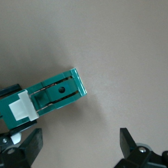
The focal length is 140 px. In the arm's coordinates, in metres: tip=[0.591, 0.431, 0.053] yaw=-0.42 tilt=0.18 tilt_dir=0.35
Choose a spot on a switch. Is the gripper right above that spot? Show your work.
Switch: pixel (43, 99)
Spot straight below the gripper: (78, 120)
Offset right in the picture ≈ -0.048 m
Offset up in the picture ≈ 0.040 m
Picture right, in the arm's axes = (cos(yaw), sin(yaw)) = (cos(-0.42), sin(-0.42)) = (0.913, -0.408)
Picture up, in the arm's axes = (-sin(yaw), cos(yaw)) = (0.408, 0.913)
Move = offset right × picture right + offset up × picture up = -0.048 × (0.913, -0.408) + 0.040 × (0.408, 0.913) = (-0.028, 0.056) m
New position = tip + move = (0.591, 0.431) + (-0.028, 0.056) = (0.563, 0.487) m
Length of the move = √((-0.028)² + 0.056²) = 0.063 m
Lined up (within 0.02 m)? 0.063 ≥ 0.02, so no
